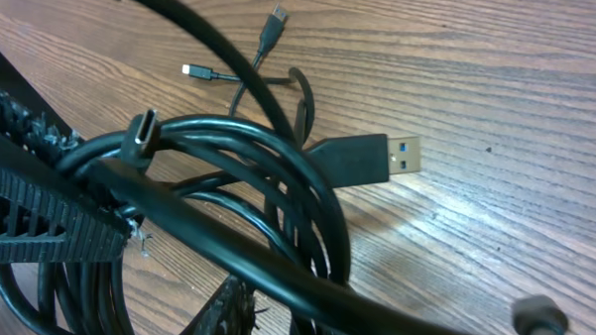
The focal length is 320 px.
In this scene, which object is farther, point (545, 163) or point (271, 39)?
point (271, 39)

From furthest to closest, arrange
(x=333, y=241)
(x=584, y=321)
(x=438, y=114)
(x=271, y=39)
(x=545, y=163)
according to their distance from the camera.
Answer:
1. (x=271, y=39)
2. (x=438, y=114)
3. (x=545, y=163)
4. (x=584, y=321)
5. (x=333, y=241)

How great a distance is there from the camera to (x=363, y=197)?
243 mm

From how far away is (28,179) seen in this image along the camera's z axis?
7.9cm

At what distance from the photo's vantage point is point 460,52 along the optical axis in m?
0.248

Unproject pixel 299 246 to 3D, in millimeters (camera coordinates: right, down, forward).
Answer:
(1, 27, 110)

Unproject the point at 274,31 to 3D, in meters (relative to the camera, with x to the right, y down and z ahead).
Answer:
(-0.023, -0.132, 0.310)

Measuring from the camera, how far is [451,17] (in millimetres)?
258

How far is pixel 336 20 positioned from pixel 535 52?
0.513ft

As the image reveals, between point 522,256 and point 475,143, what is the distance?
0.079 metres

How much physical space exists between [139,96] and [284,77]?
0.175 m

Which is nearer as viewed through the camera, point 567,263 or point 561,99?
point 567,263

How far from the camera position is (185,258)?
0.282 metres

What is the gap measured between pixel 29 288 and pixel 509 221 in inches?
17.73

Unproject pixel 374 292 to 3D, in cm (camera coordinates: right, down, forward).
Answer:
(5.3, 8.8, 22.5)

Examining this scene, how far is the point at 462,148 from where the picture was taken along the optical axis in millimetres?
230

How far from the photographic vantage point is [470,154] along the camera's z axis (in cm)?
22.7

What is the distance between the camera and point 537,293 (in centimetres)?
19.5

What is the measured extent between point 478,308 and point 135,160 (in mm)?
217

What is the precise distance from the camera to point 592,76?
21.5 cm

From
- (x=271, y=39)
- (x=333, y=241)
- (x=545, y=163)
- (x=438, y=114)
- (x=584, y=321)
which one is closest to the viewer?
(x=333, y=241)

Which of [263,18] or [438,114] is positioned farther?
[263,18]
